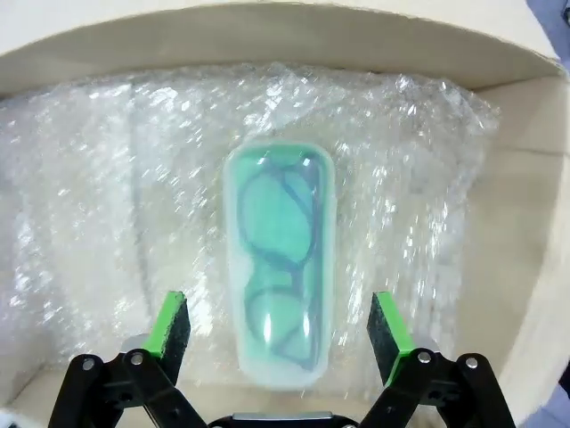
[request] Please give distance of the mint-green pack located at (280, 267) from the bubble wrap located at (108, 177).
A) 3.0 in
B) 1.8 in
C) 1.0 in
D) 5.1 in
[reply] D
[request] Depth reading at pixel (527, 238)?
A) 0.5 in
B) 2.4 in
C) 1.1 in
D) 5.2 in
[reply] D
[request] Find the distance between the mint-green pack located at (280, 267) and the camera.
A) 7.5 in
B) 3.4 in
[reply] A
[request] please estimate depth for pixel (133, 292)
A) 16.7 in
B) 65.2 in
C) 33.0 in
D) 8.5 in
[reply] D
